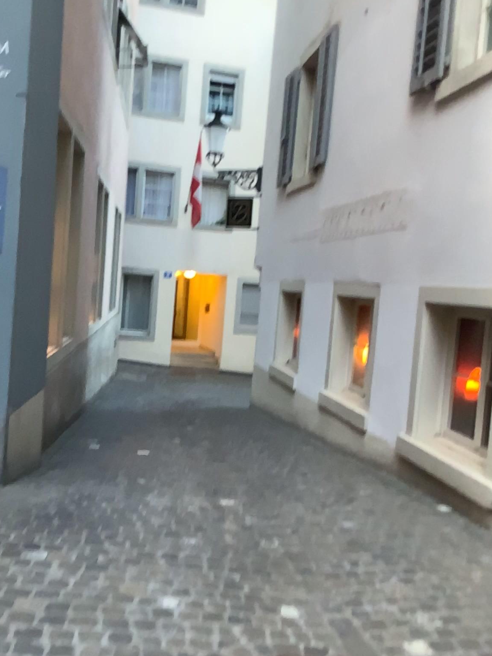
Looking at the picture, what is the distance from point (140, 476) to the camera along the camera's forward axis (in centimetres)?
455

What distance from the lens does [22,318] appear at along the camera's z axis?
4149 mm

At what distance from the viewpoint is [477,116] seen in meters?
4.55

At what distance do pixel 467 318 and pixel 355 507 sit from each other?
1.58 meters

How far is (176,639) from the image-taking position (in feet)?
7.90

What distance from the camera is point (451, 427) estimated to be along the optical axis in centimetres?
498

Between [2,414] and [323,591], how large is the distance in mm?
2171

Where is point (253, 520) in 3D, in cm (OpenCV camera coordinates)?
(4, 109, 387)

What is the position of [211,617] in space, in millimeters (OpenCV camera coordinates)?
(-134, 1107, 2614)

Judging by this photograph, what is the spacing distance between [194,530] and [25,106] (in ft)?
8.67

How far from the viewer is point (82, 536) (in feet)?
10.6

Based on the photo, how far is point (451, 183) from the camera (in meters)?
4.85

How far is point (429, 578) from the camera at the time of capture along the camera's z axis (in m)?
3.18

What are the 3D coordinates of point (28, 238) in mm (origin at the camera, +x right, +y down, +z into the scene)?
(-1338, -551, 4176)

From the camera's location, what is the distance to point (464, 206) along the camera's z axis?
4636 millimetres
